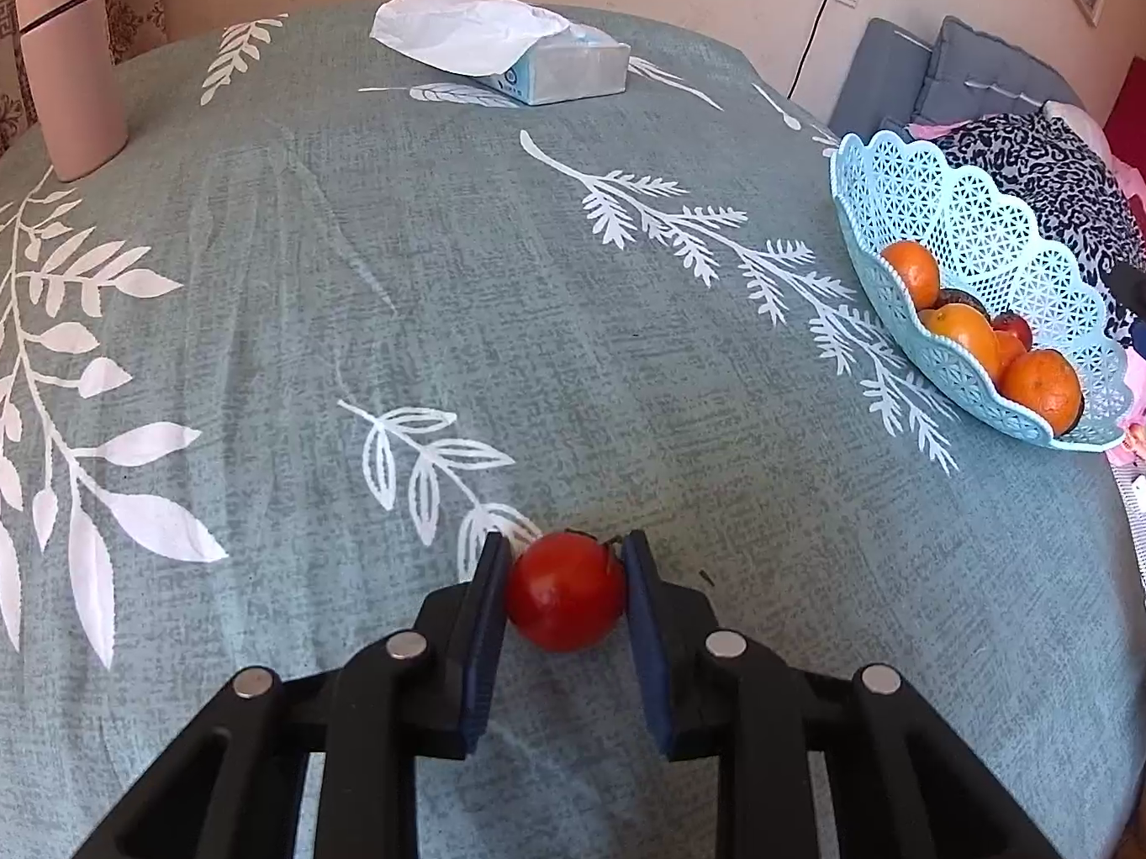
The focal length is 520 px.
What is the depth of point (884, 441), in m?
0.177
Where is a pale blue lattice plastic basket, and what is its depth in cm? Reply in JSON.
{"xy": [895, 191], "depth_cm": 25.1}
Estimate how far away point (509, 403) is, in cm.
15.9
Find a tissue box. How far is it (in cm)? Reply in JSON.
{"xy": [578, 62], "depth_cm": 28.2}
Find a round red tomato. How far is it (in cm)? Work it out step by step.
Pixel: (568, 586)
Edges: (518, 558), (614, 624)
Apparent size = sqrt((614 - 518)^2 + (624 - 558)^2) = 116 px
True size ≈ 2.5 cm
Distance from the camera = focal length * true size / apparent size = 520 * 2.5 / 116 = 11.2 cm
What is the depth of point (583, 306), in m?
0.188
